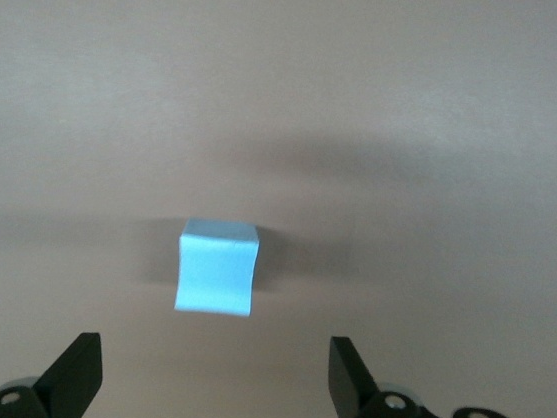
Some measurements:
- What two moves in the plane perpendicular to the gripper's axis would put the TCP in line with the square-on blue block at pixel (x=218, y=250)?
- 1 cm to the left / 2 cm up
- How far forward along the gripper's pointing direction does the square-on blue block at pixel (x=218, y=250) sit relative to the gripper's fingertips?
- 13 cm
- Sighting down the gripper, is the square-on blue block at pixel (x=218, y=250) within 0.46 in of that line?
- no
